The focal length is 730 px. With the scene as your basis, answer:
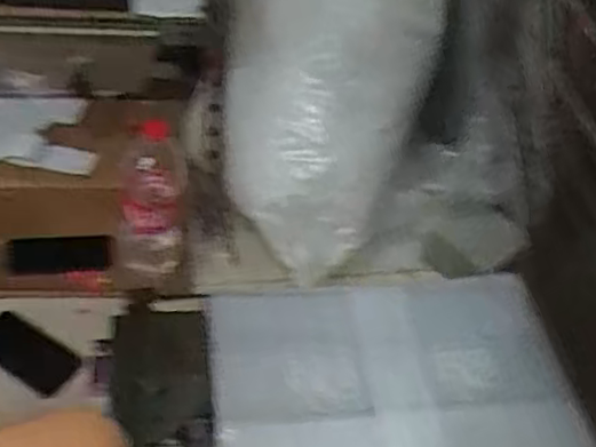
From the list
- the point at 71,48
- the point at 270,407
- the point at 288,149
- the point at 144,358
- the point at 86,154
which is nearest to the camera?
the point at 270,407

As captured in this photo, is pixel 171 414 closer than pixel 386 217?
Yes

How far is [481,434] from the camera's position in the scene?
3.224 feet

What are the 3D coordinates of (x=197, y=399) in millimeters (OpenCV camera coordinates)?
(-132, 231, 998)

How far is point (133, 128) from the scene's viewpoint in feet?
4.446

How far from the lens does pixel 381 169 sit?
1271mm

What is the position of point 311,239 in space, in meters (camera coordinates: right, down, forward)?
(0.024, 0.026, 1.236)

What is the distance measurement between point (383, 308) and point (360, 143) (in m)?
0.322

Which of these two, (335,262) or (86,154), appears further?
(86,154)

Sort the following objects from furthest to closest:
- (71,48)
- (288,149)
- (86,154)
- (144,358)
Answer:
(71,48) > (86,154) > (288,149) > (144,358)

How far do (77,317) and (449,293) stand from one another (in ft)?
1.959

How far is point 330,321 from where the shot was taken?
1041 mm

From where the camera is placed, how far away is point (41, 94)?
1447 millimetres

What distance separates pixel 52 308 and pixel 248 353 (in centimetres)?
38.7

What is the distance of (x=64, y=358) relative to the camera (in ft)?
3.730

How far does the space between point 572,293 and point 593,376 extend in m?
0.131

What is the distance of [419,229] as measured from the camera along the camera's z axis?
136.2cm

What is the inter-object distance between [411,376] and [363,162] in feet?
1.329

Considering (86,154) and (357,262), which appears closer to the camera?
(357,262)

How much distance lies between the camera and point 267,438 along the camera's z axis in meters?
0.950

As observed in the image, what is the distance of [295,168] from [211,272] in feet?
0.873

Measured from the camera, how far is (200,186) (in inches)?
50.43

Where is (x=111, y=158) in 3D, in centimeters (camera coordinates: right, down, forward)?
(-34.4, -12.2, 137.6)
